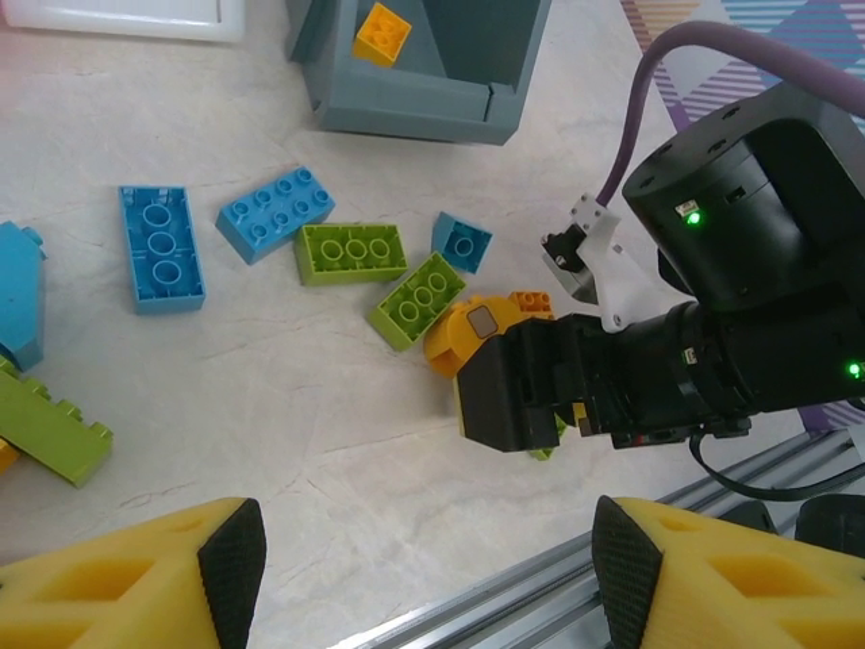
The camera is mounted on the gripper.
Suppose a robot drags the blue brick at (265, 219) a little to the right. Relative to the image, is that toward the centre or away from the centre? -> Toward the centre
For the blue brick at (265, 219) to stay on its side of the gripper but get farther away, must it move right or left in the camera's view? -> Left
